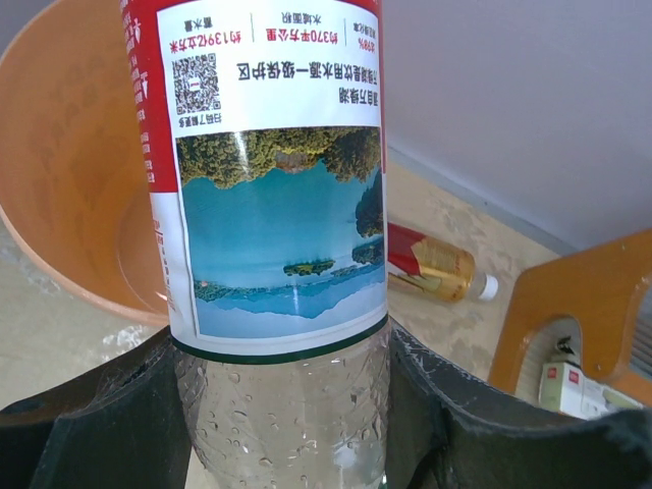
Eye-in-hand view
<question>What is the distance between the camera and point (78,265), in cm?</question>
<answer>~31.5cm.</answer>
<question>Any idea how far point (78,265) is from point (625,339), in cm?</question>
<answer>~45.1cm.</answer>
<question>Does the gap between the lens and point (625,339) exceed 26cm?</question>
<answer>Yep.</answer>
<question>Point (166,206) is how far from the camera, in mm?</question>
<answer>~93mm.</answer>
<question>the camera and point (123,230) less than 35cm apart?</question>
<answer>Nope.</answer>
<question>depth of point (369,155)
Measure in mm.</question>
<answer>~95mm.</answer>
